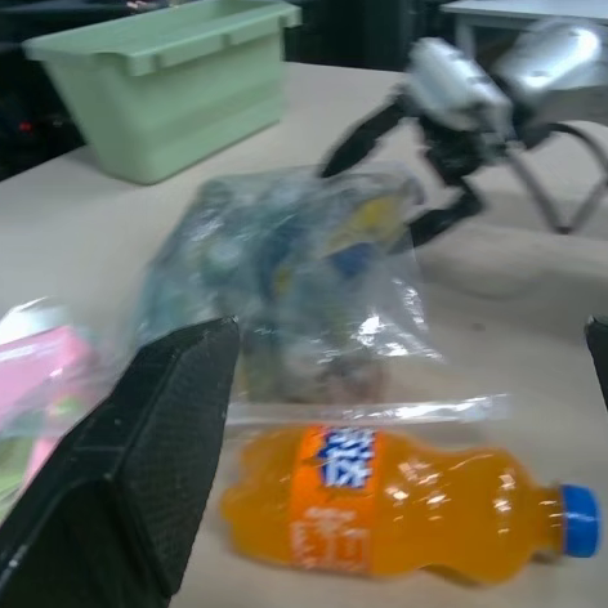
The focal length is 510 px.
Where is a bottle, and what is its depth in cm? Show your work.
Position in the image: (366, 501)
Edge pixels: (232, 486), (599, 527)
Size in the image = √((599 - 232)² + (527 - 486)²) = 369 px
Actual size ≈ 14.6 cm
Depth = focal length · actual size / size in the image = 510 · 14.6 / 369 = 20.2 cm
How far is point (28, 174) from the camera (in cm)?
60.0
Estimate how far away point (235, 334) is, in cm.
9.9
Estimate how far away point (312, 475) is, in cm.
19.9
